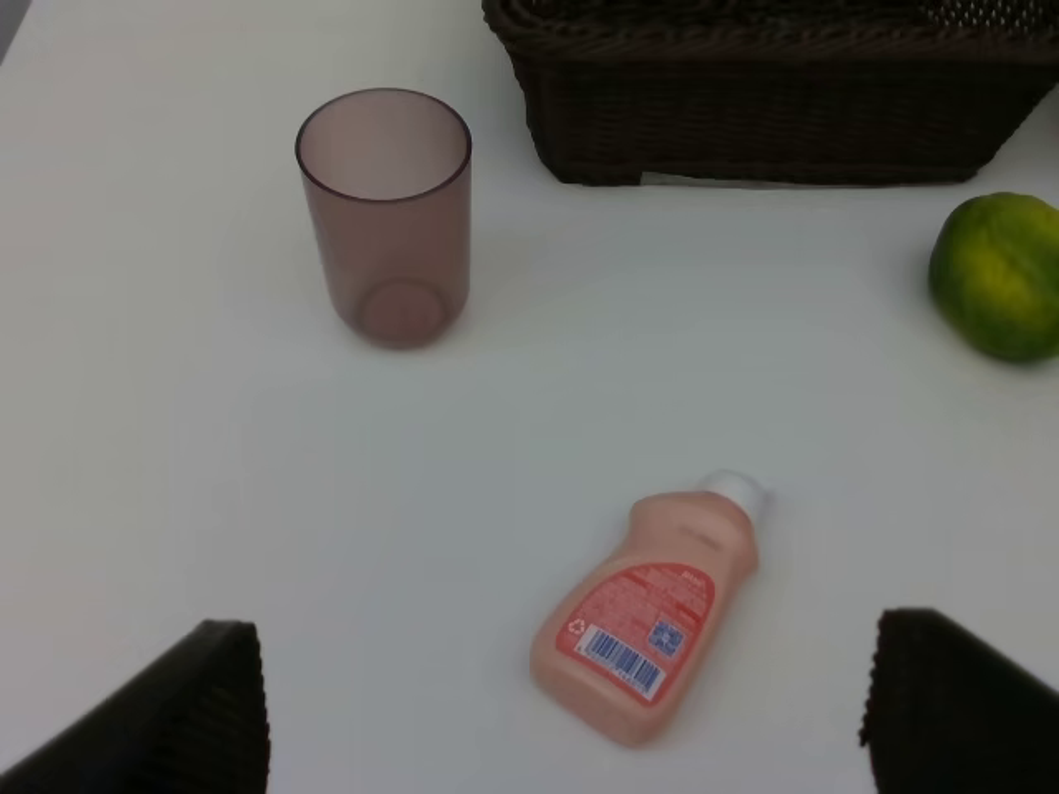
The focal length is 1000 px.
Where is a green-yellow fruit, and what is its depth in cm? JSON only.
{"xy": [995, 260], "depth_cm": 45.0}
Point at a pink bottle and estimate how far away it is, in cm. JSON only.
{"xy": [619, 652], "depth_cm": 35.4}
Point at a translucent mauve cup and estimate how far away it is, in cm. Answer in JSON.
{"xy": [384, 153], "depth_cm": 43.7}
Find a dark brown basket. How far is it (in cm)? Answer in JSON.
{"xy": [818, 91], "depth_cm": 47.2}
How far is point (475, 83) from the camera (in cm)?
57.4
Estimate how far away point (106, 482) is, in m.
0.42
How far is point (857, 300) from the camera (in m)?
0.50
